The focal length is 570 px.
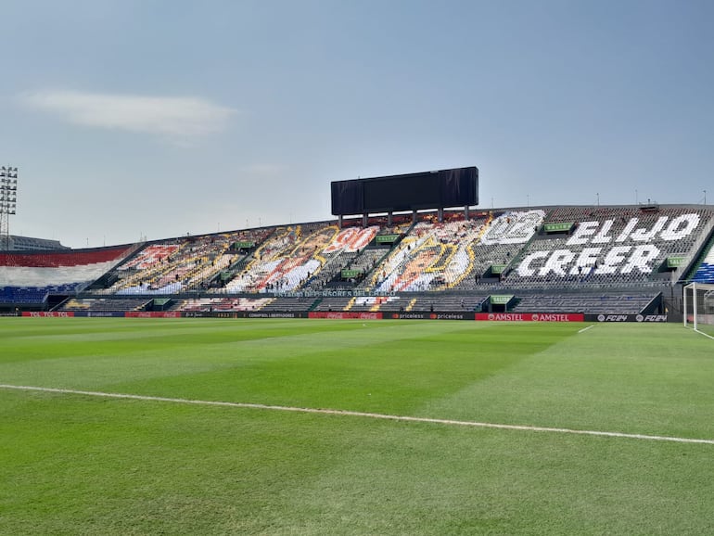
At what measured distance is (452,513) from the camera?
181 inches

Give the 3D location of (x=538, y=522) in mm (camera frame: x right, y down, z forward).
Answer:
(1412, 1982, 4406)

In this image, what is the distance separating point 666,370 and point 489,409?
24.3 ft

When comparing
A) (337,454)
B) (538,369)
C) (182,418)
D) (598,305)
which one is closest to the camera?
(337,454)

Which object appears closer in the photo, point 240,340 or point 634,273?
point 240,340

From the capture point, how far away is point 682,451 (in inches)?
253

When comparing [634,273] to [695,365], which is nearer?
[695,365]

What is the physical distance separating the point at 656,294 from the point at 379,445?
48.6m

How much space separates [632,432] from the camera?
24.0 feet

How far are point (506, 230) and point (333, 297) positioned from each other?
75.0 ft

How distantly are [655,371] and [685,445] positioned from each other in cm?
773

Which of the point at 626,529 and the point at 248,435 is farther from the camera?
the point at 248,435

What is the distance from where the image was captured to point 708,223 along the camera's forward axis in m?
56.8

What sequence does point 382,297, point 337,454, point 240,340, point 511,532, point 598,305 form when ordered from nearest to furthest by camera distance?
point 511,532
point 337,454
point 240,340
point 598,305
point 382,297

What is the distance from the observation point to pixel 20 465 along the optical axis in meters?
5.92

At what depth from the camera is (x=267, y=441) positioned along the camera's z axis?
687 cm

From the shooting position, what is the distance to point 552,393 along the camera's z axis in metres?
10.3

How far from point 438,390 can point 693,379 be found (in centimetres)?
590

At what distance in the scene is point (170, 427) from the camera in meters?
7.69

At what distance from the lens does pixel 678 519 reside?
445 cm

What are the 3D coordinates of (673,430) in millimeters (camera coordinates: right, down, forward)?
(4150, 2133, 7414)

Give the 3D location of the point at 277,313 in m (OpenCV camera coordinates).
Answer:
(-8.23, 4.77, 58.75)

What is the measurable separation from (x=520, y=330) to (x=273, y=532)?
98.5ft
